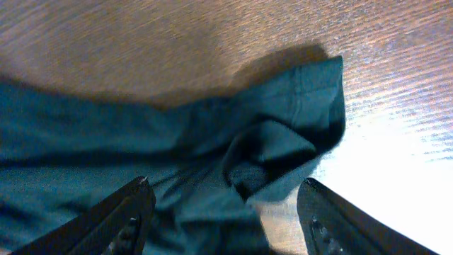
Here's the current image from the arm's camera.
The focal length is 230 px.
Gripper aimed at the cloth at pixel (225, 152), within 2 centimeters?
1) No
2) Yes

2) Yes

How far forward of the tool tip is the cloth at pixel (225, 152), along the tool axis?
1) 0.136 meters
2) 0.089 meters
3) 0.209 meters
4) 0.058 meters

4) 0.058 meters

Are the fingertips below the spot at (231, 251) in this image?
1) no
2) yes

1) no

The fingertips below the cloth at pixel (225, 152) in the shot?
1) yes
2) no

1) yes

